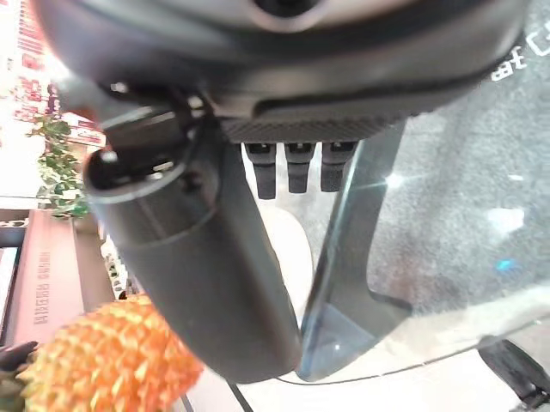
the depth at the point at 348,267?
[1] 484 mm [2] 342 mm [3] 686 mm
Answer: 2
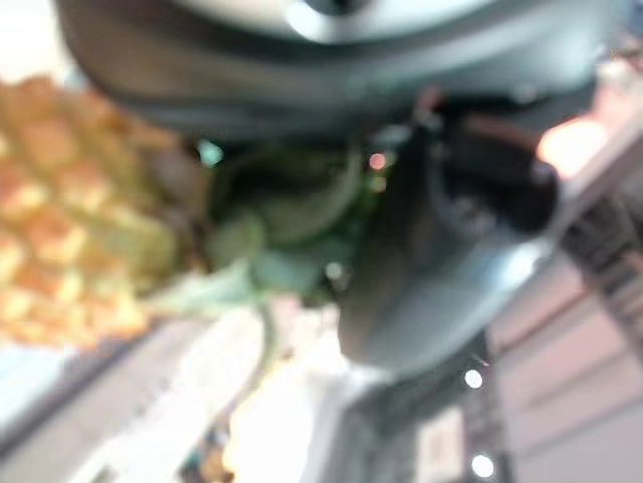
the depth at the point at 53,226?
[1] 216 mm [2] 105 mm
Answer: 2
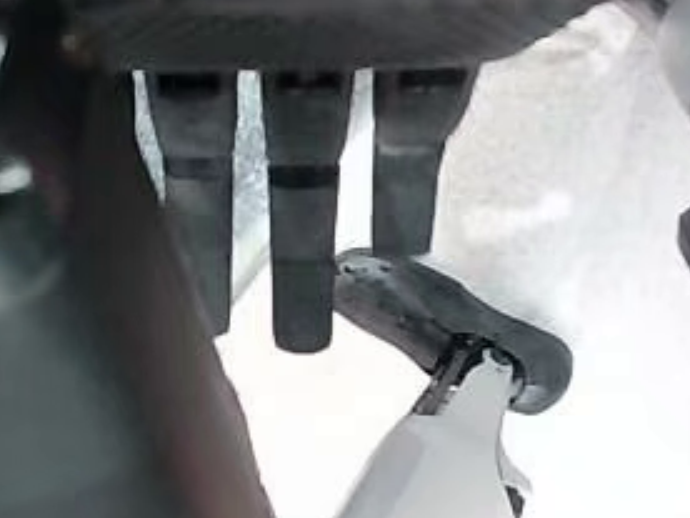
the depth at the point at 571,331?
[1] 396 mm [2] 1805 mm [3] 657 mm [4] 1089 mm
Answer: 3
